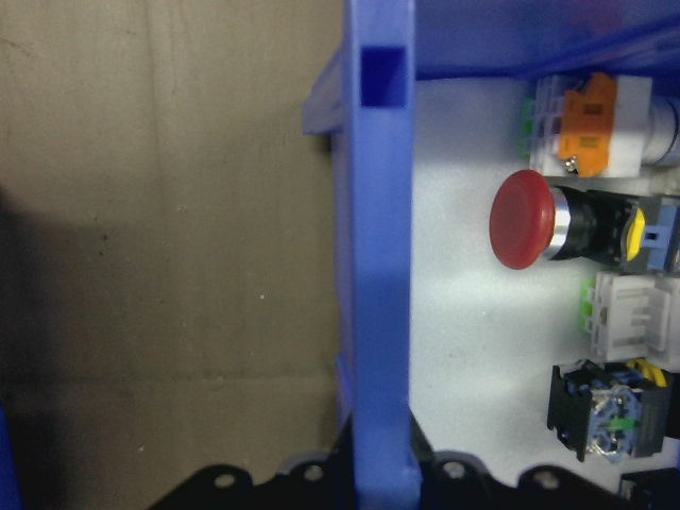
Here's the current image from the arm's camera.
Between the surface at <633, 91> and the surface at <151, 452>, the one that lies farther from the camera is the surface at <151, 452>.
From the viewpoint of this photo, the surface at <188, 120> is 232 mm away.
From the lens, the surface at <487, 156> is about 235 mm away.
